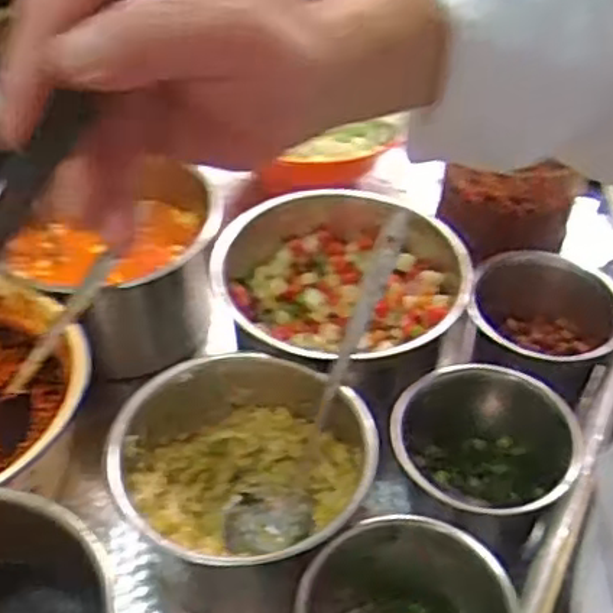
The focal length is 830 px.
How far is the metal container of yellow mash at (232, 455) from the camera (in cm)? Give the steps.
Edge pixels: (105, 460), (378, 460)
Physical size ≈ 17.4 cm
Size in the image = 378 - 105 = 273 px
Distance = focal length × physical size / size in the image = 830 × 17.4 / 273 = 52.9 cm
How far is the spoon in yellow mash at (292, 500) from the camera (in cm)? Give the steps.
Edge pixels: (408, 219), (226, 549)
Physical size ≈ 24.3 cm
Size in the image = √((408 - 226)² + (549 - 219)²) = 377 px
Distance = focal length × physical size / size in the image = 830 × 24.3 / 377 = 53.5 cm
